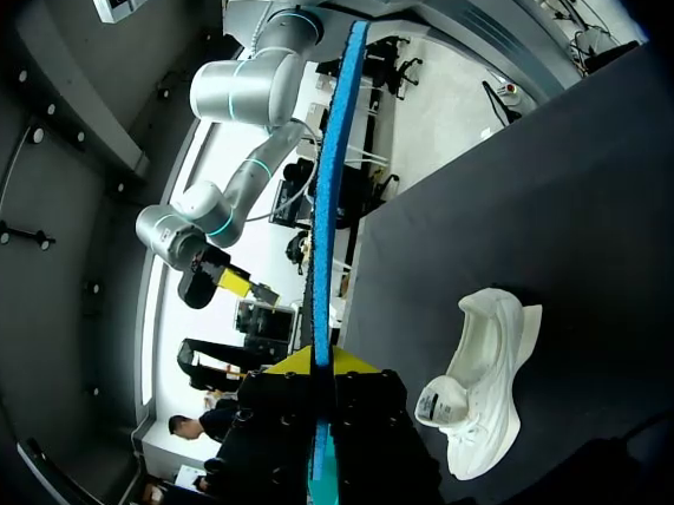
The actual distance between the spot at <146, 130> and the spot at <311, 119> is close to 240 centimeters.
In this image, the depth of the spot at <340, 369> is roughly 9 centimeters.
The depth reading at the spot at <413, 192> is 69 centimeters.
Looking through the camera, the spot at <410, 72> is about 260 centimeters away.
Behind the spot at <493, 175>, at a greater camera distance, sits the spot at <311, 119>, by 292 centimeters.
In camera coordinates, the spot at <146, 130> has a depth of 234 centimeters.
